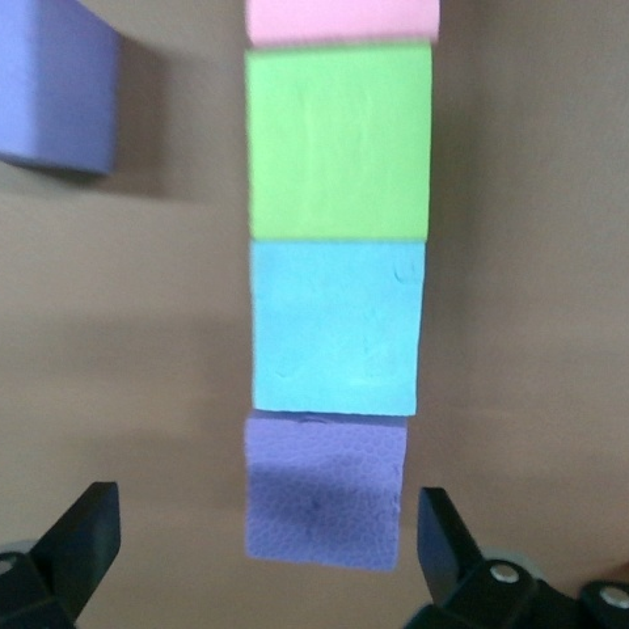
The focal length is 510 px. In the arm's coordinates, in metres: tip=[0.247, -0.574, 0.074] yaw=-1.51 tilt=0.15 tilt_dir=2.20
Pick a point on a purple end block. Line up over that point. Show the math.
Purple end block: at (326, 492)
Where the gripper would land: (280, 480)
Offset right in the image: about 0.017 m
Offset up in the image: about -0.004 m
Image right, in the arm's axes = (cos(yaw), sin(yaw)) = (cos(-1.51), sin(-1.51)) = (0.061, -0.998)
Image up, in the arm's axes = (-sin(yaw), cos(yaw)) = (0.998, 0.061)
Move = offset right * image right + offset up * image up = 0.017 * (0.061, -0.998) + (-0.004) * (0.998, 0.061) = (-0.003, -0.017) m
Target = tip + move = (0.247, -0.574) + (-0.003, -0.017) = (0.244, -0.591) m
Length of the move = sqrt((-0.003)^2 + (-0.017)^2) = 0.017 m
Lined up before the move (within 0.02 m)? 0.017 < 0.02, so yes
